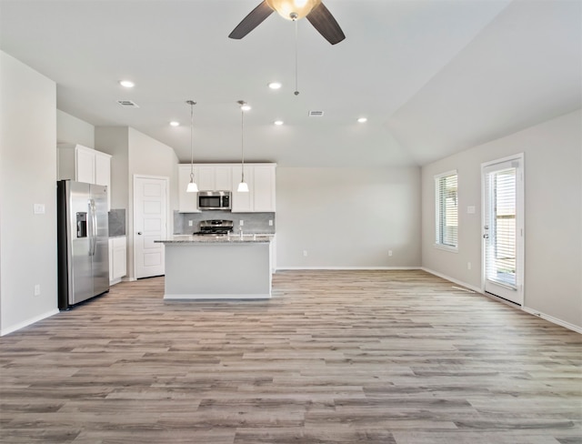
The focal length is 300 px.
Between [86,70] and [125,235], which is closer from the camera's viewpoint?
[86,70]

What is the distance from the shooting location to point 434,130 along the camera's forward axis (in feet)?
17.1

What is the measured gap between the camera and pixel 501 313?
3.87m

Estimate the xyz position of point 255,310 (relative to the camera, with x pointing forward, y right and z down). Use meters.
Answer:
(4.05, -0.48, 1.21)

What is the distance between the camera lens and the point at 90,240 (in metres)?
4.36

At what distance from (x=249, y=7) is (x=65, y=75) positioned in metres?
2.68

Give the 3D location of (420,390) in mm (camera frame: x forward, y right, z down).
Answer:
(2182, 952, 1239)

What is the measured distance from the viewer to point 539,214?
12.3 ft

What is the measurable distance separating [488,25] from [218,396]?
3909 mm

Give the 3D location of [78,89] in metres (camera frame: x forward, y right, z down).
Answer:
(4.05, -2.90, -1.80)

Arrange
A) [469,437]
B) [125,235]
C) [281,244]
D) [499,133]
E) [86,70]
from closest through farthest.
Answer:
[469,437], [86,70], [499,133], [125,235], [281,244]

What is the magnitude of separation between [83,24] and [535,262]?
5.66 metres

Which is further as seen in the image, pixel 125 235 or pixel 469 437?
pixel 125 235

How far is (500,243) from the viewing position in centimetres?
451

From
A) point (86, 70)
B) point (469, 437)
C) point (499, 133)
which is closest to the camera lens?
point (469, 437)

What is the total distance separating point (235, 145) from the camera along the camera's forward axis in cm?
653

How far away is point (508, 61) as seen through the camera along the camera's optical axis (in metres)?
3.08

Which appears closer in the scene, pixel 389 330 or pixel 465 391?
pixel 465 391

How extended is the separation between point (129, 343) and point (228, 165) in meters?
4.69

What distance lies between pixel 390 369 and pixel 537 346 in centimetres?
164

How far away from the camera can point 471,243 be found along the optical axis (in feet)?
17.0

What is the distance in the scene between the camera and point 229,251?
463 centimetres

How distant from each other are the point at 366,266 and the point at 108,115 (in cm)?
608
